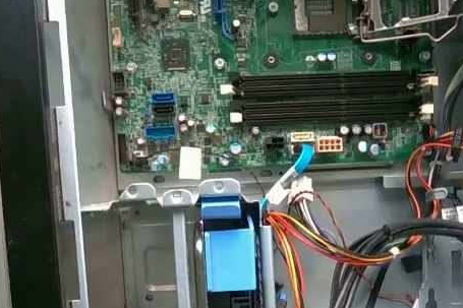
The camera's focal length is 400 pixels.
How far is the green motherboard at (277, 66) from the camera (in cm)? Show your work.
Physical size ≈ 24.8 cm
Opposite edges: (113, 69), (430, 65)
Size in pixels = √((430 - 113)² + (69 - 65)²) = 317 px
Depth = focal length · physical size / size in pixels = 400 · 24.8 / 317 = 31.3 cm
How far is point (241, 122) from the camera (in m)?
0.311
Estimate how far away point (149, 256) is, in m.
0.333
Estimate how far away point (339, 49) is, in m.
0.312
